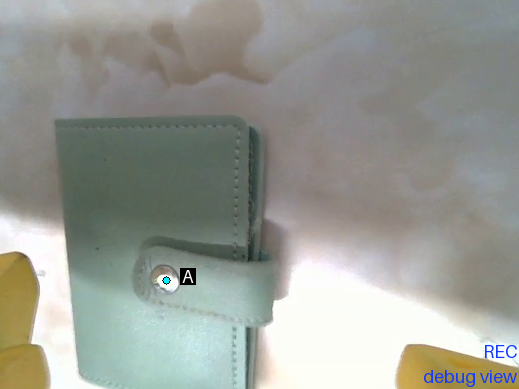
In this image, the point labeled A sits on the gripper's left.
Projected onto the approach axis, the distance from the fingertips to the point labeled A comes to 3.5 cm.
